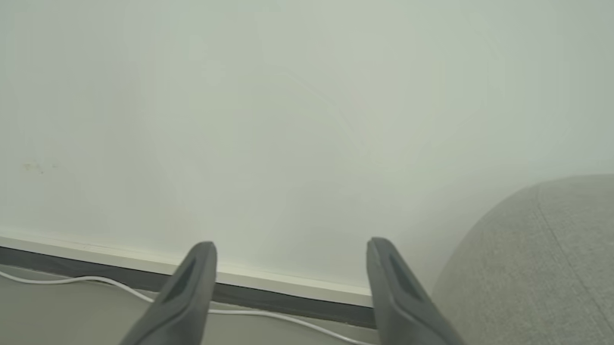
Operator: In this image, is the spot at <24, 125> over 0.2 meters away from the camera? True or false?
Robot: True.
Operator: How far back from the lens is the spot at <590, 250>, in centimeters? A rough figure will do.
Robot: About 19 centimeters.
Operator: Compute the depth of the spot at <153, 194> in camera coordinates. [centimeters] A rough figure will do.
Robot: 53 centimeters from the camera.
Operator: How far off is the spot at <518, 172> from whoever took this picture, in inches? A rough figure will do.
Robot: 17 inches from the camera.
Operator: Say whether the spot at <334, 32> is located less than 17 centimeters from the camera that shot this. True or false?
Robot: False.
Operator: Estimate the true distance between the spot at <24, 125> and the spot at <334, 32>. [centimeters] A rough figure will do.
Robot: About 45 centimeters apart.
